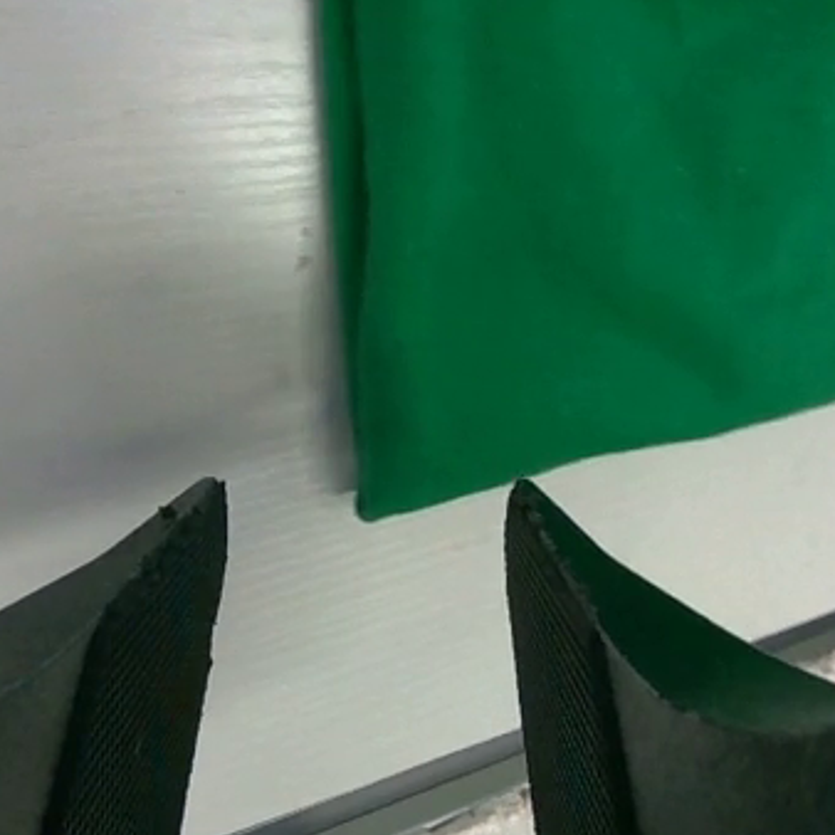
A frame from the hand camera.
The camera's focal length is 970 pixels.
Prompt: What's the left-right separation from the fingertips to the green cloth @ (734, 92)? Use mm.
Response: right by 70

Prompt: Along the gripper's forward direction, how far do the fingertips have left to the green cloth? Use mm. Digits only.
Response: 81

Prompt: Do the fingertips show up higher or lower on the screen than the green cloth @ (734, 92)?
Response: lower

